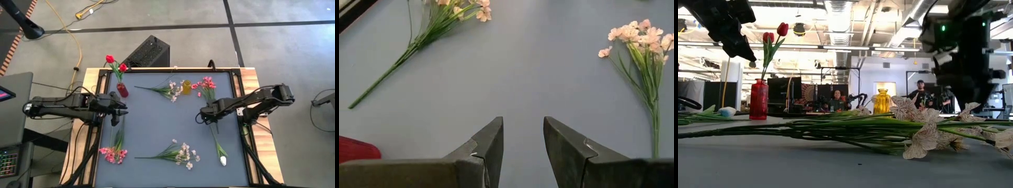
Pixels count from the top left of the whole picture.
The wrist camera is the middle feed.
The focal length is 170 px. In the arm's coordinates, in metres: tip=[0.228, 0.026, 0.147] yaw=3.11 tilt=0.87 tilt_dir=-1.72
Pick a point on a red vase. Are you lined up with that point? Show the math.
Red vase: pixel (354, 149)
Spot straight below the gripper: (500, 160)
Offset right in the image ≈ -0.159 m
Offset up in the image ≈ 0.000 m
Image right, in the arm's axes = (cos(yaw), sin(yaw)) = (cos(3.11), sin(3.11)) = (-1.000, 0.032)
Image up, in the arm's axes = (-sin(yaw), cos(yaw)) = (-0.032, -1.000)
Move = offset right × image right + offset up × image up = -0.159 × (-1.000, 0.032) + 0.000 × (-0.032, -1.000) = (0.159, -0.005) m
Goal = tip + move = (0.228, 0.026) + (0.159, -0.005) = (0.387, 0.021) m
Distance to move = √(0.159² + (-0.005)²) = 0.159 m
Lined up (within 0.02 m)? 0.159 ≥ 0.02, so no
